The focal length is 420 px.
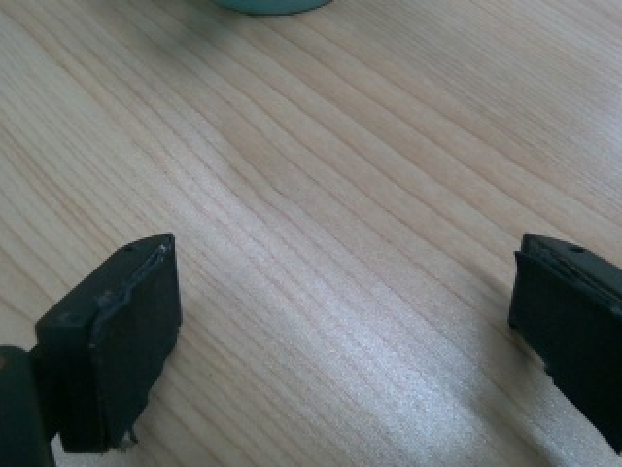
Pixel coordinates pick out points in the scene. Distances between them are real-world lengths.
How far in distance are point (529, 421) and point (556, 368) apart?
25 millimetres

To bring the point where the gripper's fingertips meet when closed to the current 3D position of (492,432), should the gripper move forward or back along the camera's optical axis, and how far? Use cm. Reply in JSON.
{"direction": "back", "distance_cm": 2.2}

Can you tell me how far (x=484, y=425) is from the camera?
0.299 ft

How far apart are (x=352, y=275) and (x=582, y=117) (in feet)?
0.303

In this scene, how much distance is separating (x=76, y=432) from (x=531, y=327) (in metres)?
0.081

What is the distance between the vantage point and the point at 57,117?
13.4 cm

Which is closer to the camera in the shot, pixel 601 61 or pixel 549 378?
pixel 549 378

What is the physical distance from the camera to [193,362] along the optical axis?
0.097 meters

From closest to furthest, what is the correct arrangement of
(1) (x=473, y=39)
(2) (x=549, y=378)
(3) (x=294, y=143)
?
(2) (x=549, y=378) → (3) (x=294, y=143) → (1) (x=473, y=39)

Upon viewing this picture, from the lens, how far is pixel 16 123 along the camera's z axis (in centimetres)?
13.2

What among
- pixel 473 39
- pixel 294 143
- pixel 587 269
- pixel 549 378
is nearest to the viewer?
pixel 587 269

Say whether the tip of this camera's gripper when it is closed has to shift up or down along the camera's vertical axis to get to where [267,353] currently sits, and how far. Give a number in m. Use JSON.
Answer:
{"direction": "down", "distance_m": 0.022}

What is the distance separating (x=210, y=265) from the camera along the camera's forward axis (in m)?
0.109

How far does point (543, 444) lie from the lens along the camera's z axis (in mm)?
89

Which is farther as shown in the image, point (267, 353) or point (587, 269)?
point (267, 353)

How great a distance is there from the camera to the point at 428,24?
0.508 feet

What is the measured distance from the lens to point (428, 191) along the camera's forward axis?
0.120 meters

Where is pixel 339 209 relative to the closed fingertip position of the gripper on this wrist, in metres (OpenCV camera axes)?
(0.000, -0.013, 0.005)

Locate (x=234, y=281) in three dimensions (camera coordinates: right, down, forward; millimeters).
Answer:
(-19, 12, 107)

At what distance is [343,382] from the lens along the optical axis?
0.313 feet

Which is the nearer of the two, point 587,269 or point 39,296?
point 587,269

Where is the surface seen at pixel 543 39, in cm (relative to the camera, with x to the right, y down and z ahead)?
(8.3, -6.9, 15.1)

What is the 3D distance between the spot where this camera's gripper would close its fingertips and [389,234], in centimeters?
1.4

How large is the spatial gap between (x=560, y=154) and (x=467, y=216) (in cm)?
3.9

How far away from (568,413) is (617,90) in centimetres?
10.8

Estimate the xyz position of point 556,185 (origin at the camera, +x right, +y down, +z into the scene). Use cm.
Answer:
(7.0, -1.4, 12.1)

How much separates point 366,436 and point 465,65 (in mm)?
122
